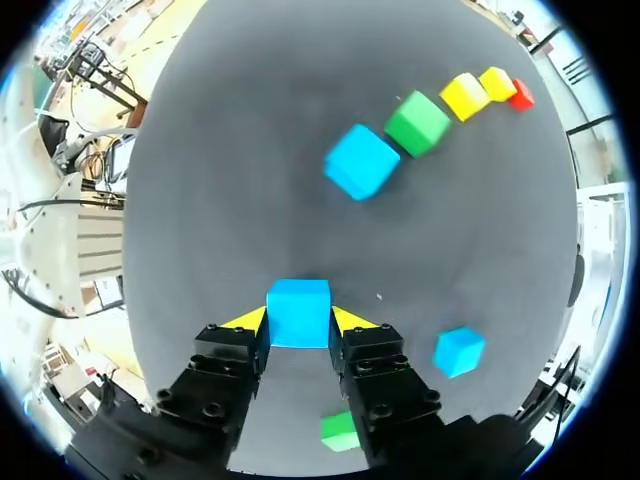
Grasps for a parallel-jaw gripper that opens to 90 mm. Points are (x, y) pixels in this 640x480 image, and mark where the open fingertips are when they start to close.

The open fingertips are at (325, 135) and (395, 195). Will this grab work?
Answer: Yes

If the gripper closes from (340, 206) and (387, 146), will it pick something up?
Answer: Yes

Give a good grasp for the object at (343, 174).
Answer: [[324, 142], [390, 196]]

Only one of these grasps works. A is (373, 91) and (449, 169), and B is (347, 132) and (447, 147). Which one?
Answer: A

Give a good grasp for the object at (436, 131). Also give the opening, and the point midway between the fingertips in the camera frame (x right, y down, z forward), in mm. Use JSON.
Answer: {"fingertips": [[383, 104], [440, 156]], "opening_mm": 55, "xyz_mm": [75, -73, 122]}

